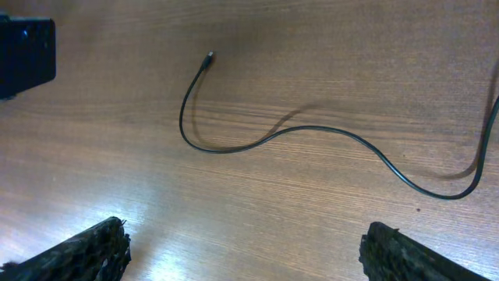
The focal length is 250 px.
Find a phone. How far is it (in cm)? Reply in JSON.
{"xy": [26, 33], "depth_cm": 26.6}
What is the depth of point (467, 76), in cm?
27.5
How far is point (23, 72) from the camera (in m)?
0.273
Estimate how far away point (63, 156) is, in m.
0.500
